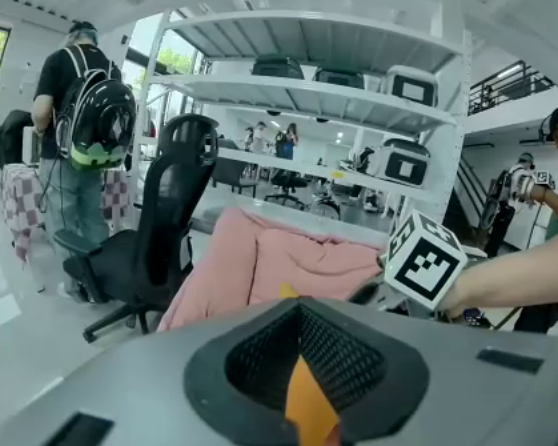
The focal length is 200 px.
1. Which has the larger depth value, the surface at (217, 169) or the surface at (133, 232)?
The surface at (217, 169)
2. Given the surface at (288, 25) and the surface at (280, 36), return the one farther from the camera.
The surface at (280, 36)
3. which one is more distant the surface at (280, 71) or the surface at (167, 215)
The surface at (280, 71)
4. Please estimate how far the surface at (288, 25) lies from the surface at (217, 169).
About 141.3 cm
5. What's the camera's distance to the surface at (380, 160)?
About 101.2 cm
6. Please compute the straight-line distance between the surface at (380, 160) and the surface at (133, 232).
About 152.2 cm
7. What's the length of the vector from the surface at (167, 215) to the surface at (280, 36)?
About 127.6 cm
